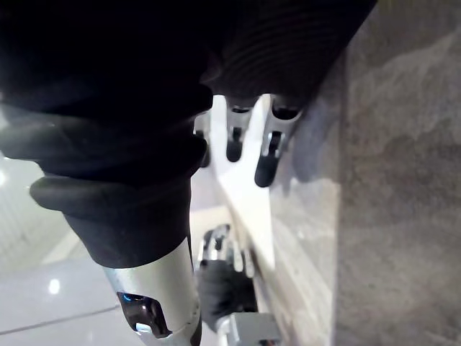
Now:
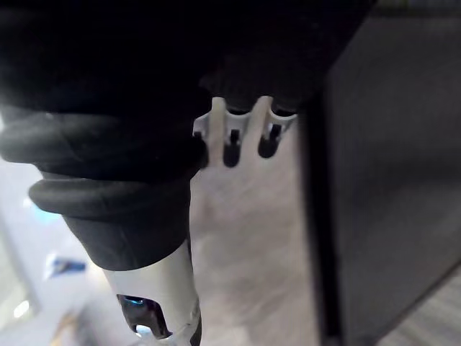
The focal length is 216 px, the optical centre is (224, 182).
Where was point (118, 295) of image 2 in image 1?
on the gripper
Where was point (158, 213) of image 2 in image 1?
on the gripper
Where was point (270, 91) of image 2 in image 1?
on the gripper
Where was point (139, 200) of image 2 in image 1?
on the gripper
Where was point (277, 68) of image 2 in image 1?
on the gripper
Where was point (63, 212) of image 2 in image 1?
on the gripper
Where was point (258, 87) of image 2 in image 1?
on the gripper
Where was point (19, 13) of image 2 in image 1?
on the gripper
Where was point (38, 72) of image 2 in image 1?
on the gripper
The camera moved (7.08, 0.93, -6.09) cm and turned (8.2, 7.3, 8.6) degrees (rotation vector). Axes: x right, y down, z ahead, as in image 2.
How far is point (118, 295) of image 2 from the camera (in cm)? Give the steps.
In image 1: it moves with the camera, so can't triangulate
Estimated depth: about 8.7 cm
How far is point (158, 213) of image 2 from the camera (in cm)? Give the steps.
In image 1: it moves with the camera, so can't triangulate
Estimated depth: about 7.1 cm
